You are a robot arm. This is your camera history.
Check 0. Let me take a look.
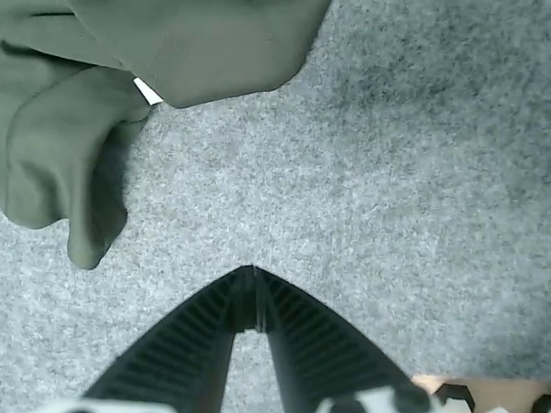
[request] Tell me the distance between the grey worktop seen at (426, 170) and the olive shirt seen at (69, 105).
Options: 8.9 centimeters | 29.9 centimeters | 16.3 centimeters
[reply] 16.3 centimeters
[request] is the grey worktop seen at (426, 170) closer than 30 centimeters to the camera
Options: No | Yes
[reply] Yes
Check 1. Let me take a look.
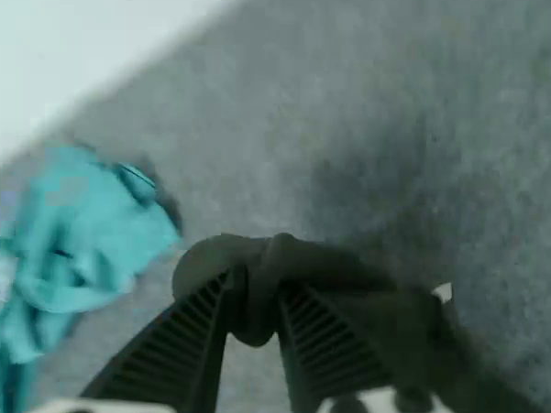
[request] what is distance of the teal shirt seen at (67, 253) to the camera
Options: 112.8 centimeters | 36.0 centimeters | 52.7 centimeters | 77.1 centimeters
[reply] 36.0 centimeters
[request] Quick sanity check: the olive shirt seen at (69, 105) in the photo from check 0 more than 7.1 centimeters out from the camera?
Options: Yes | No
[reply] Yes
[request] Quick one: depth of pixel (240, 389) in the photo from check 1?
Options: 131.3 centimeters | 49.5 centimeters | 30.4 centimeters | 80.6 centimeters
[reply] 30.4 centimeters
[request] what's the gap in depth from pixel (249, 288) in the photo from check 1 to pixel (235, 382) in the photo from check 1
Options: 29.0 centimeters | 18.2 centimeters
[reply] 18.2 centimeters
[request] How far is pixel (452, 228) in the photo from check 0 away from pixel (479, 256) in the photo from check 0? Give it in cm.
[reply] 2.1 centimeters
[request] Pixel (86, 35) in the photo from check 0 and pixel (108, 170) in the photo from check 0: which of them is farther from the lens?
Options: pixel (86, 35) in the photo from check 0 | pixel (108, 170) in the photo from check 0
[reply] pixel (108, 170) in the photo from check 0
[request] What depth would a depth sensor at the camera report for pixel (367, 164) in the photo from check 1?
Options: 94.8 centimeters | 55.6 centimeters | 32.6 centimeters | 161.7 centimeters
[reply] 32.6 centimeters
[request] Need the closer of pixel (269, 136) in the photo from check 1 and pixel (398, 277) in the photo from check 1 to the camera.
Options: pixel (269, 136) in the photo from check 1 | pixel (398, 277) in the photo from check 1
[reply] pixel (398, 277) in the photo from check 1
